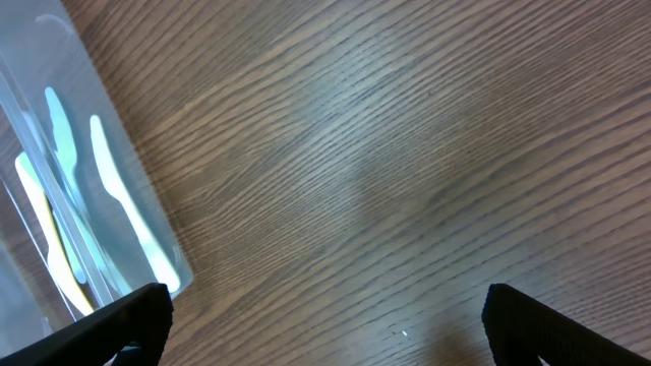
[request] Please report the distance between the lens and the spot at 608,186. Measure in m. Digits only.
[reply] 0.222
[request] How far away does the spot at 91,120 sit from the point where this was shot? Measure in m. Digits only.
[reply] 0.304
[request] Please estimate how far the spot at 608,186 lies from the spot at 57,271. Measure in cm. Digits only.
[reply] 48.2
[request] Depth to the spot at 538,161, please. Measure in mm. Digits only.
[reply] 230
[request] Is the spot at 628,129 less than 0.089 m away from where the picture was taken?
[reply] Nope.
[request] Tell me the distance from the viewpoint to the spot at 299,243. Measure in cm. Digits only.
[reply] 27.9
